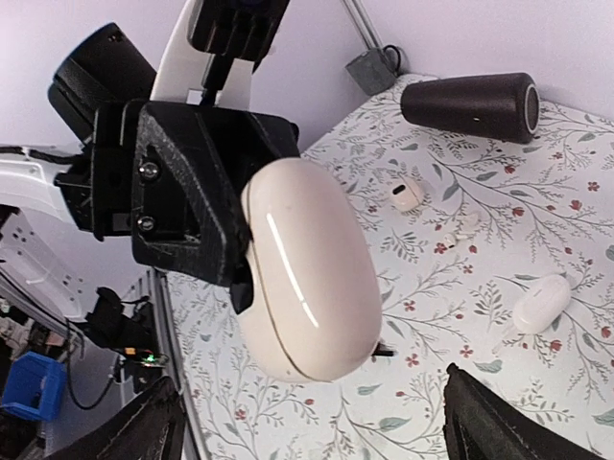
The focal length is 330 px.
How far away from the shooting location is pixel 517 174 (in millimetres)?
358

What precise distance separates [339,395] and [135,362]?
0.370 metres

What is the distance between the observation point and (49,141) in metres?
0.477

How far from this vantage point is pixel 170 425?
0.274 feet

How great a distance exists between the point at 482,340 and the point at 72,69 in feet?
1.258

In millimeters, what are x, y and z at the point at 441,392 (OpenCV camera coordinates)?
(123, 152, 259)

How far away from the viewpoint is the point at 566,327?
227 millimetres

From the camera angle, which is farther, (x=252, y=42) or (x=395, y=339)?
(x=395, y=339)

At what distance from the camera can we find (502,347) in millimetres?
254

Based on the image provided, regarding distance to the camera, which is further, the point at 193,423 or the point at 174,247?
the point at 193,423

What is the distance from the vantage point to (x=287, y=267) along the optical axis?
0.212 ft

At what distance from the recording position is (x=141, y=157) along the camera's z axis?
0.353 feet

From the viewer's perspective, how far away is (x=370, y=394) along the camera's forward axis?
11.56 inches

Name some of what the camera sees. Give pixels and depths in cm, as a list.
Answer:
- white case (307,283): 6.3 cm

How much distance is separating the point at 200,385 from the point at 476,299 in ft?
1.219

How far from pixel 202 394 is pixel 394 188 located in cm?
38.6

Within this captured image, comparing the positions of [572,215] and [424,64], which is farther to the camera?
[424,64]

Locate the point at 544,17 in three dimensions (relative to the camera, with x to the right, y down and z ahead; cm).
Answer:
(32.3, -28.8, 30.1)
